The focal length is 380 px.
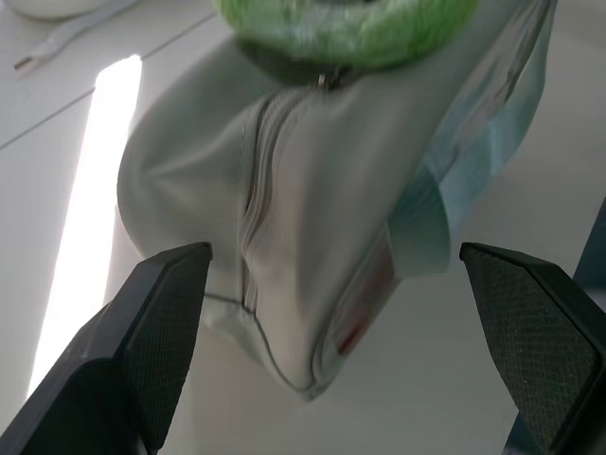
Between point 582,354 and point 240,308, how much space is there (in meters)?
0.106

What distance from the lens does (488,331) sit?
0.091 m

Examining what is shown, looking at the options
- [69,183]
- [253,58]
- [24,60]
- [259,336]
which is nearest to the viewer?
[253,58]

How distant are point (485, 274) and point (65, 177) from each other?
282mm

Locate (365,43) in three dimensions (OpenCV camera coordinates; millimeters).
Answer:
(14, -42, 84)

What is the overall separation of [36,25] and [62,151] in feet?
0.525

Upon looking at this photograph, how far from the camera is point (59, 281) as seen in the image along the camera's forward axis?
0.232m

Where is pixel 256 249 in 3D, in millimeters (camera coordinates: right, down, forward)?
(-14, 6, 111)

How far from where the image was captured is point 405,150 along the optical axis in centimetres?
8.3

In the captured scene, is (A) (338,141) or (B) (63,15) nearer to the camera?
(A) (338,141)

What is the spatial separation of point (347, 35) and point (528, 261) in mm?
65

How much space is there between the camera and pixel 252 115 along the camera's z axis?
9.6cm

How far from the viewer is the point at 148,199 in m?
0.112

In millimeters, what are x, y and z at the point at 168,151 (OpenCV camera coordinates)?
(-39, -23, 108)

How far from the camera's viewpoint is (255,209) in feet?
0.343

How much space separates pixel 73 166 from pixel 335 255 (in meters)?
0.256

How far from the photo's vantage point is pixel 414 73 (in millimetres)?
85

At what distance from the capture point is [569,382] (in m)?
0.064

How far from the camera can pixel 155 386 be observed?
6.7cm

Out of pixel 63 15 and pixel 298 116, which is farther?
pixel 63 15

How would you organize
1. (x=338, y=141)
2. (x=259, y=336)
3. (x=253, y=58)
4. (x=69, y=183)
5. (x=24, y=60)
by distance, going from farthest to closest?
1. (x=24, y=60)
2. (x=69, y=183)
3. (x=259, y=336)
4. (x=253, y=58)
5. (x=338, y=141)

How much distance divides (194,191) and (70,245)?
18.2 cm
